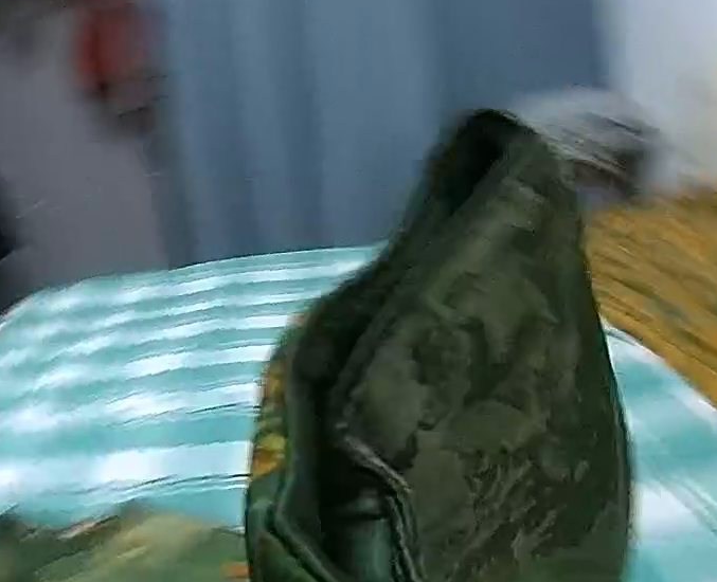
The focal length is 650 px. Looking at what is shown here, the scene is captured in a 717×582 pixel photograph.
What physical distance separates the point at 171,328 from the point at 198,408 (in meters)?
0.409

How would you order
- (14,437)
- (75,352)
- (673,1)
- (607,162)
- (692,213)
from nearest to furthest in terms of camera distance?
(14,437) → (75,352) → (692,213) → (673,1) → (607,162)

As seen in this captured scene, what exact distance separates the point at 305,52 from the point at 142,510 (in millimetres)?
2140

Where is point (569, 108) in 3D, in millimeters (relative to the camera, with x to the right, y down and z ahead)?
(780, -717, 2301)

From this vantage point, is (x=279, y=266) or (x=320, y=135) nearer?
(x=279, y=266)

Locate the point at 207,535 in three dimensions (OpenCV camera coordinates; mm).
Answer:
(-122, 193, 480)

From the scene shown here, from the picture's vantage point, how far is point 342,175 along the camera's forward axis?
2.423 m

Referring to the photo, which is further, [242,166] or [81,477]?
[242,166]

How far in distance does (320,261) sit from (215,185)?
104.8 centimetres

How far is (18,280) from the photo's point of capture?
144.46 inches

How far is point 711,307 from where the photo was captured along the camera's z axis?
0.891 meters

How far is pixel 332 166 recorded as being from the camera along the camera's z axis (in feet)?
7.940

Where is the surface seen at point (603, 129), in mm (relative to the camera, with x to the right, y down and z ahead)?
(883, -626, 2224)

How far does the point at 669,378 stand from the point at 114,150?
11.252ft

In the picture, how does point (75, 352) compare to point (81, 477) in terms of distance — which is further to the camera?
point (75, 352)

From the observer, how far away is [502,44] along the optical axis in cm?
246.6

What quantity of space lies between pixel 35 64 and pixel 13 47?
0.642 feet

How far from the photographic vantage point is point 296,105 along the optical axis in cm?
240.6

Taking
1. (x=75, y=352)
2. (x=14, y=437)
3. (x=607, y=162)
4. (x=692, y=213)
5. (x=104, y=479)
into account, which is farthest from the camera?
(x=607, y=162)

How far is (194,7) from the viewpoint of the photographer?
229.6 cm

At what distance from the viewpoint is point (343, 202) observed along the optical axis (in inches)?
96.07

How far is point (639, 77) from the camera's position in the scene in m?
2.276

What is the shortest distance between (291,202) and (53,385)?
5.413ft
